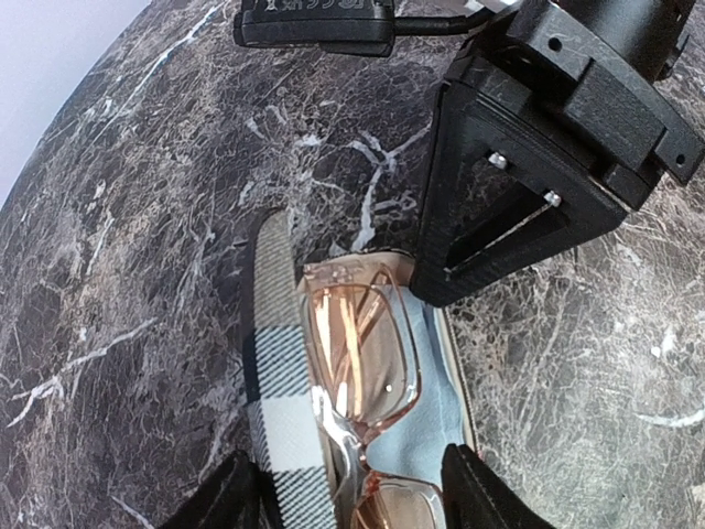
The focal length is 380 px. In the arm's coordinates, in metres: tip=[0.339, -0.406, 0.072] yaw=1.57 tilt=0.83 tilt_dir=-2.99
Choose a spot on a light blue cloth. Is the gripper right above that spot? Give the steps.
Light blue cloth: pixel (410, 451)
Where the gripper would land: (352, 466)
Error right in the picture ≈ 0.015 m
Error up in the picture ≈ 0.001 m
Picture right, in the arm's axes = (cos(yaw), sin(yaw)) = (cos(1.57), sin(1.57)) = (0.001, 1.000)
Picture up, in the arm's axes = (-sin(yaw), cos(yaw)) = (-1.000, 0.001)
Move = error right · picture right + error up · picture up = 0.015 · (0.001, 1.000) + 0.001 · (-1.000, 0.001) = (-0.001, 0.015) m
New position = tip + move = (0.339, -0.406) + (-0.001, 0.015) = (0.338, -0.391) m
Length of the move = √((-0.001)² + 0.015²) = 0.015 m
Lined up (within 0.02 m)? 0.015 < 0.02, so yes
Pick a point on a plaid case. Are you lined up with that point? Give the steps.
Plaid case: pixel (280, 410)
Where the gripper would land: (352, 466)
Error right in the picture ≈ -0.012 m
Error up in the picture ≈ 0.016 m
Picture right, in the arm's axes = (cos(yaw), sin(yaw)) = (cos(1.57), sin(1.57)) = (0.001, 1.000)
Picture up, in the arm's axes = (-sin(yaw), cos(yaw)) = (-1.000, 0.001)
Move = error right · picture right + error up · picture up = -0.012 · (0.001, 1.000) + 0.016 · (-1.000, 0.001) = (-0.016, -0.012) m
New position = tip + move = (0.339, -0.406) + (-0.016, -0.012) = (0.323, -0.418) m
Length of the move = √((-0.016)² + (-0.012)²) = 0.02000 m
Lined up (within 0.02 m)? 0.02000 ≥ 0.02, so no
